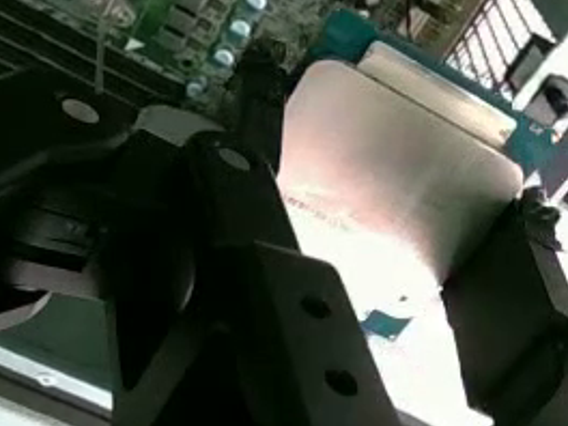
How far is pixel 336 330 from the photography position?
0.276 feet

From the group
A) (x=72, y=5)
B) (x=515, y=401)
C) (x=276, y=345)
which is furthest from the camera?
(x=72, y=5)

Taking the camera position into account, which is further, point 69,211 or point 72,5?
point 72,5

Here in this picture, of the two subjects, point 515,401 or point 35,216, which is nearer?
point 35,216

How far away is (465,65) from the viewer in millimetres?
305

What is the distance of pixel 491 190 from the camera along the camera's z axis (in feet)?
0.482

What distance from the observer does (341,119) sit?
0.456 ft

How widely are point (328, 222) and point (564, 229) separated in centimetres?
31.5

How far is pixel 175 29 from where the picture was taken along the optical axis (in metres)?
0.362

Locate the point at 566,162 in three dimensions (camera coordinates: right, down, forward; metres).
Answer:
(0.124, -0.022, 0.370)

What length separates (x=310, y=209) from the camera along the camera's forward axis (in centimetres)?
14.7

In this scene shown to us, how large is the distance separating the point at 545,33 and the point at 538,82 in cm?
4.8

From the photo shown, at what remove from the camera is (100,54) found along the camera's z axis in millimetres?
340

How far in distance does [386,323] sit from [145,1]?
24.0 cm

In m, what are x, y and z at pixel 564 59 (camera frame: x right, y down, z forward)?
(0.069, -0.038, 0.208)

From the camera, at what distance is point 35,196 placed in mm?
98

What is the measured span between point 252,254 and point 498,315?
0.065 m

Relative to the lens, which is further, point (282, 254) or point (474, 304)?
point (474, 304)

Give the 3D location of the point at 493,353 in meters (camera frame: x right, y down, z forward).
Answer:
(0.034, 0.023, 0.138)

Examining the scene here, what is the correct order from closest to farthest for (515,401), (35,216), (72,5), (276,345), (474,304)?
(276,345), (35,216), (515,401), (474,304), (72,5)

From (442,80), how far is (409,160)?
0.047 ft

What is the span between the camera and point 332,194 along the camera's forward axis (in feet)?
0.483

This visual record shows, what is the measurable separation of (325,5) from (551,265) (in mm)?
241
